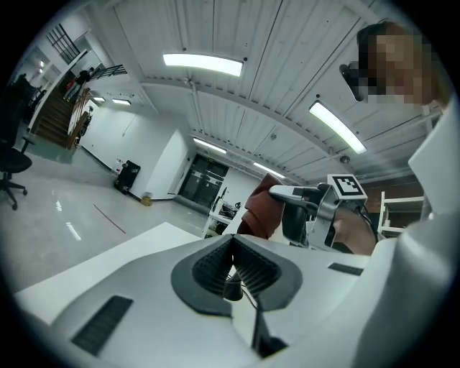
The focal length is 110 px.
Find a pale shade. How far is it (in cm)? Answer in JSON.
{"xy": [318, 110], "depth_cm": 102.0}
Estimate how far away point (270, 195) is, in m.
0.233
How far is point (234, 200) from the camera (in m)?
4.205
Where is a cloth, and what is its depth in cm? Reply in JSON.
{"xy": [261, 220], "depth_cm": 21.8}
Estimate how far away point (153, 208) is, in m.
2.648
